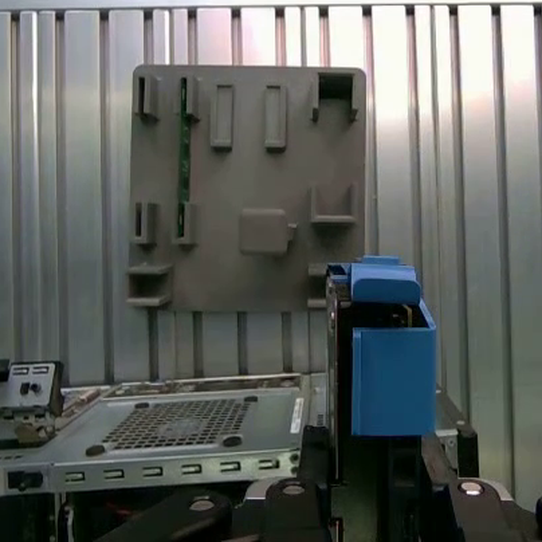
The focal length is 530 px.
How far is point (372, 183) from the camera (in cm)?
48.2
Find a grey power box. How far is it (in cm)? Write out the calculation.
Position in the image: (248, 156)
Edges: (245, 310), (248, 67)
Span in pixels = sqrt((248 - 245)^2 + (310 - 67)^2) = 243 px
True span: about 21.4 cm
Depth = focal length * true span / span in pixels = 530 * 21.4 / 243 = 46.7 cm
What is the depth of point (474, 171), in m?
0.48
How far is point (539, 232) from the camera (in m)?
0.48
